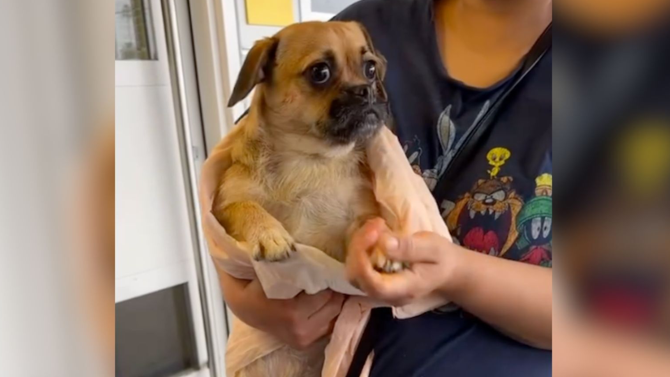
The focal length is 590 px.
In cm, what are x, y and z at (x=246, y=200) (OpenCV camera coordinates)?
(-14, 2, 92)

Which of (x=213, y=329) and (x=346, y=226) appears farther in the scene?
(x=213, y=329)

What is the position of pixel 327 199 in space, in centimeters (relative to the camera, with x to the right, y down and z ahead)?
(-1, 2, 94)

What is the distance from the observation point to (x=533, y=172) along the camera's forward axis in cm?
74

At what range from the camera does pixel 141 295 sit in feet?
5.64

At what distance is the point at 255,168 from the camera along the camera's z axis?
3.17ft

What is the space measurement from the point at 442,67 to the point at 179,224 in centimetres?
112

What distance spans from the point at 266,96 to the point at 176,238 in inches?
35.1

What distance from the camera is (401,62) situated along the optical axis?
950mm

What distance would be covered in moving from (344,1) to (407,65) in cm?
92

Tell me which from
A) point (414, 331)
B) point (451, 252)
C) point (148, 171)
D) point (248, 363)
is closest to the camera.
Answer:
point (451, 252)

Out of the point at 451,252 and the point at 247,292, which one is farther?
the point at 247,292

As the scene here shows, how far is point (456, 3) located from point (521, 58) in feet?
0.64

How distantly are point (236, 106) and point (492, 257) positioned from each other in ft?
3.30

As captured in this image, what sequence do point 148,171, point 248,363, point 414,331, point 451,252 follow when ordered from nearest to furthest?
point 451,252 → point 414,331 → point 248,363 → point 148,171

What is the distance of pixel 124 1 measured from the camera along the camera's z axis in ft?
5.14

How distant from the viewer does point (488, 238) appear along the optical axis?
0.77m

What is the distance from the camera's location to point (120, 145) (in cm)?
157

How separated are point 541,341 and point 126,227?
4.08 feet

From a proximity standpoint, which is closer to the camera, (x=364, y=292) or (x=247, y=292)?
(x=364, y=292)

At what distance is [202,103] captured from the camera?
1.72m

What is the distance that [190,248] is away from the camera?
1804 millimetres

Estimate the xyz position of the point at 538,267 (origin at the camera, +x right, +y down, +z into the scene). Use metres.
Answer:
(0.25, 0.10, 0.72)
